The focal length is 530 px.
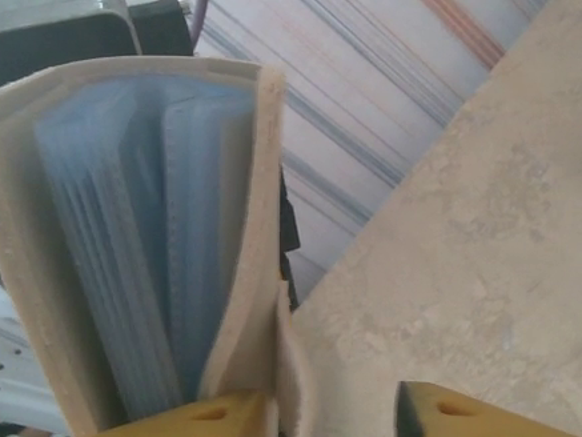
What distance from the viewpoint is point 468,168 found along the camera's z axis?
1.965 feet

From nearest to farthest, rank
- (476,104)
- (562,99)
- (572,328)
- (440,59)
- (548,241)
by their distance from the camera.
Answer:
(572,328) < (548,241) < (562,99) < (476,104) < (440,59)

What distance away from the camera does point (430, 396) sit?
83 millimetres

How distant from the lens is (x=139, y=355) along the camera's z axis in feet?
0.285

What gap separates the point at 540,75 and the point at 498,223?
204 mm

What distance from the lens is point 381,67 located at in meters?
0.719

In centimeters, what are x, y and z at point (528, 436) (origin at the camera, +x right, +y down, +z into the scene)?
(3.2, 3.0, 6.9)

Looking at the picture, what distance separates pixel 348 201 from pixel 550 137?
0.331 meters

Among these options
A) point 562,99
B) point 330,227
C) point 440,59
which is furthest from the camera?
point 330,227

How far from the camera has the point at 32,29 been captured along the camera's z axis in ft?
0.473

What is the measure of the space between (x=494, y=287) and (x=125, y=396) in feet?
1.409

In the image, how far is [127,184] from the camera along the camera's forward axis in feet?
0.275

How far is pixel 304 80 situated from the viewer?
28.02 inches

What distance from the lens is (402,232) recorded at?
0.640m

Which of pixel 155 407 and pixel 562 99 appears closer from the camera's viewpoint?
pixel 155 407

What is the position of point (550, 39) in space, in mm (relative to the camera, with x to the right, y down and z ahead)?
(312, -215, 606)

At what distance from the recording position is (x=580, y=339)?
1.195 ft

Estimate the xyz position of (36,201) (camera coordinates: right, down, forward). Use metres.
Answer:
(-0.038, -0.002, 0.080)

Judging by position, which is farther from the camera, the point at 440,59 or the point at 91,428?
the point at 440,59

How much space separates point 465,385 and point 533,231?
0.151 meters

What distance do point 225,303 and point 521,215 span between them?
1.505 ft

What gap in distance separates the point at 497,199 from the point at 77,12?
18.42 inches

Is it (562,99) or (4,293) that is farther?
(562,99)
